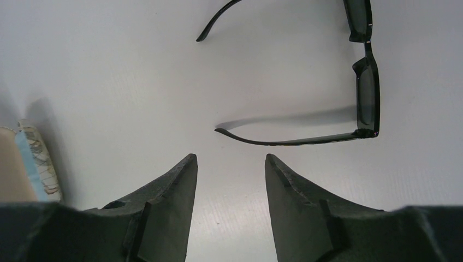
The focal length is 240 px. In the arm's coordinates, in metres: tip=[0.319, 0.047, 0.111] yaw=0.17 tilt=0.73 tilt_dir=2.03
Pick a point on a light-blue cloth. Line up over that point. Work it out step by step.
Light-blue cloth: pixel (19, 139)
Spot straight below the gripper: (255, 128)
Gap right in the image ≈ -0.311 m
Gap up in the image ≈ -0.026 m
Image right, in the arm's axes = (cos(yaw), sin(yaw)) = (cos(0.17), sin(0.17)) = (0.986, 0.169)
Image up, in the arm's axes = (-sin(yaw), cos(yaw)) = (-0.169, 0.986)
Move = gap right × image right + gap up × image up = -0.311 × (0.986, 0.169) + (-0.026) × (-0.169, 0.986) = (-0.302, -0.078) m
Target = tip + move = (0.319, 0.047) + (-0.302, -0.078) = (0.017, -0.031) m
Length of the move = √((-0.302)² + (-0.078)²) = 0.312 m
Lined up before the move (within 0.02 m)? 0.312 ≥ 0.02, so no
